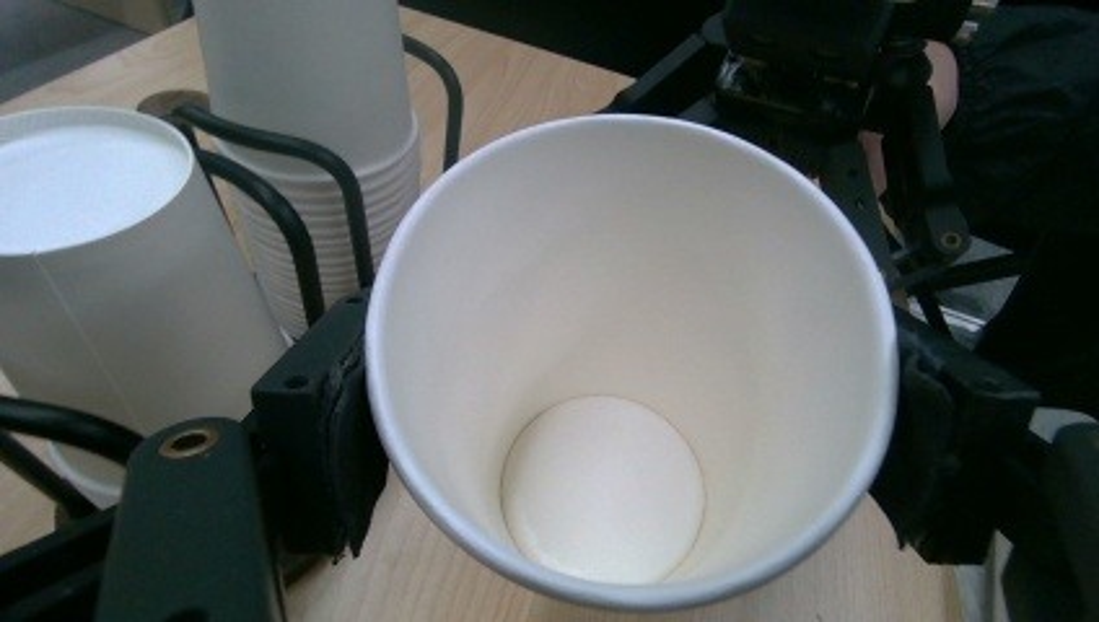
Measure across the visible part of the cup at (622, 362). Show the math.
Physical size ≈ 7.1 cm
Edge pixels: (369, 362), (895, 362)
Apparent size = 895 − 369 = 526 px
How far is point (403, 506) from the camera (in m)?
0.234
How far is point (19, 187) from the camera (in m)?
0.124
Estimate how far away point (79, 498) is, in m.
0.196
